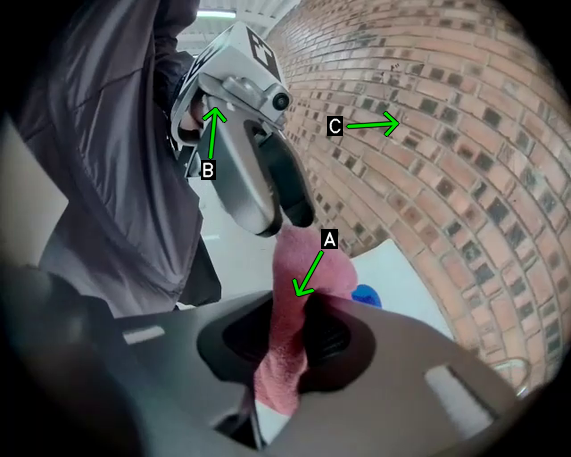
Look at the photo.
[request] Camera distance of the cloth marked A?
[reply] about 7.9 centimeters
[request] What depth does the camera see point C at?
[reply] about 30.0 centimeters
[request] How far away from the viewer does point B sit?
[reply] about 6.0 centimeters
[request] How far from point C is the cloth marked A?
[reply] about 55.7 centimeters
